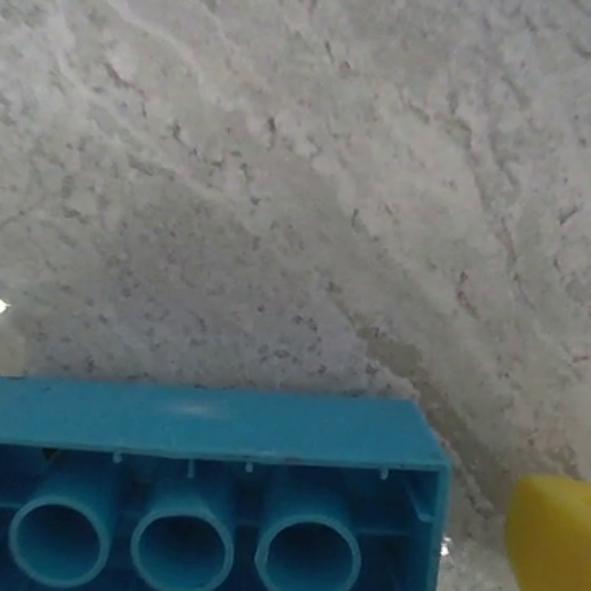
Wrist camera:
Prompt: tool tip to the loose light-blue brick at column 189, row 507, in tool frame
Response: Travel 0.006 m left, 0.011 m up and 0.010 m back.

